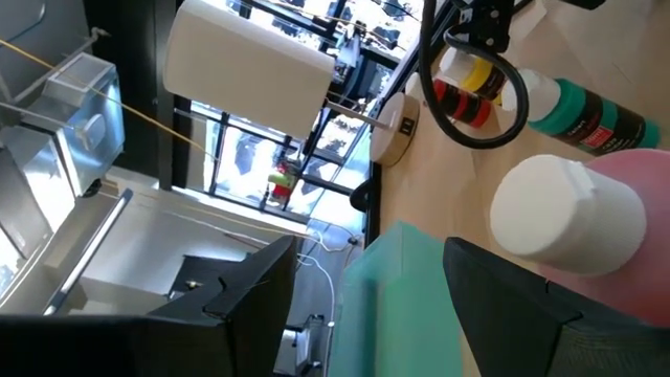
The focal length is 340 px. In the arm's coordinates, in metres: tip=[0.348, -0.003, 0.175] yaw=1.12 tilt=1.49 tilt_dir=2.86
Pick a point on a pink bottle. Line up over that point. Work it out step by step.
Pink bottle: at (580, 215)
Where the gripper would land: right of the image
Error right in the image ≈ 0.045 m (as if seen from straight overhead; perspective puts the point's pixel left of the landing spot)
Error up in the image ≈ -0.022 m
Image right, in the arm's axes = (cos(yaw), sin(yaw)) = (cos(1.12), sin(1.12)) = (0.436, 0.900)
Image up, in the arm's axes = (-sin(yaw), cos(yaw)) = (-0.900, 0.436)
Move = error right × image right + error up × image up = 0.045 × (0.436, 0.900) + (-0.022) × (-0.900, 0.436) = (0.039, 0.031) m
Goal = tip + move = (0.348, -0.003) + (0.039, 0.031) = (0.387, 0.028) m
Distance to move = √(0.039² + 0.031²) = 0.050 m
Lined up to begin with (within 0.02 m)? 0.050 ≥ 0.02, so no
